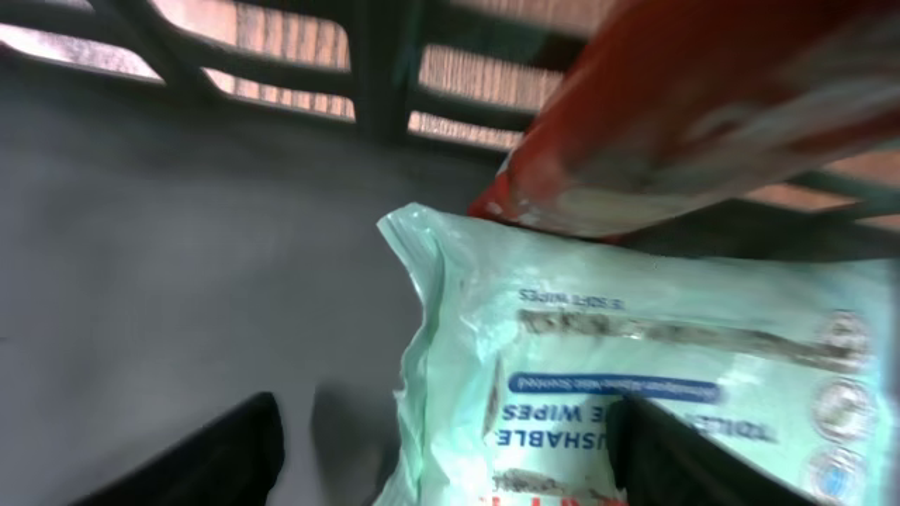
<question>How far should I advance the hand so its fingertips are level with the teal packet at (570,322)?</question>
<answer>0.7 cm.</answer>
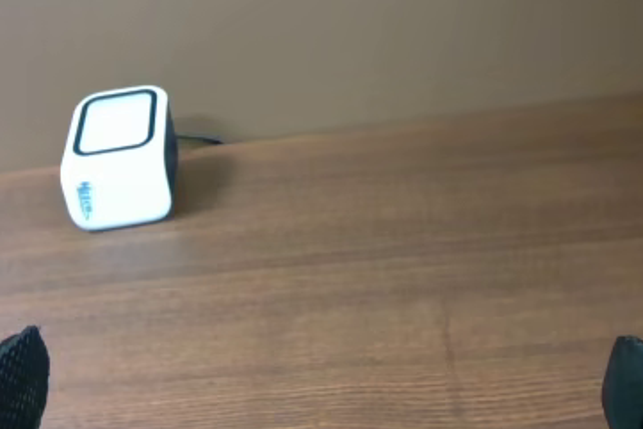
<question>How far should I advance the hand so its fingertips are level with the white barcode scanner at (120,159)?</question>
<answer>36.6 cm.</answer>
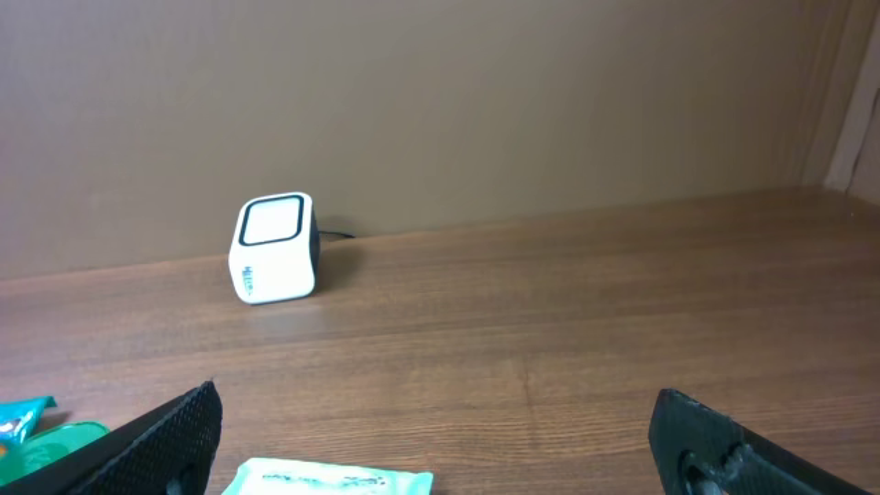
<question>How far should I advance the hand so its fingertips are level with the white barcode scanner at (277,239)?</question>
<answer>38.0 cm.</answer>
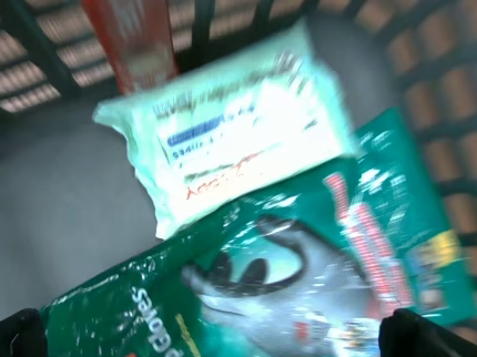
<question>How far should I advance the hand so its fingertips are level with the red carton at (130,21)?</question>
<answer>6.3 cm.</answer>
